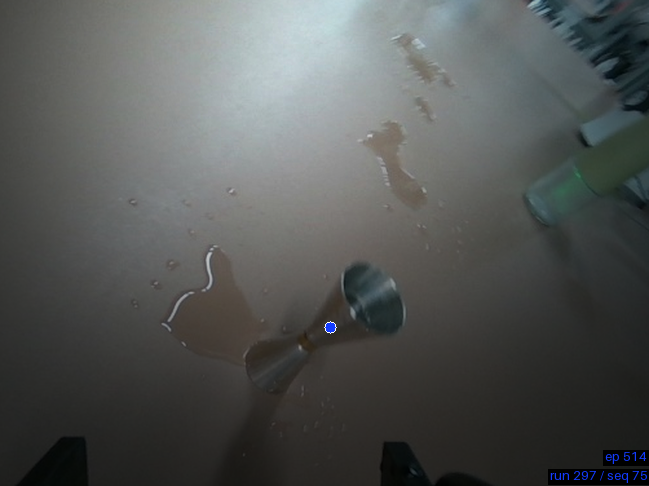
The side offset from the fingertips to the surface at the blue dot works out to 5.0 cm to the right.
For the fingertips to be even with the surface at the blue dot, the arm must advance 15.1 cm.
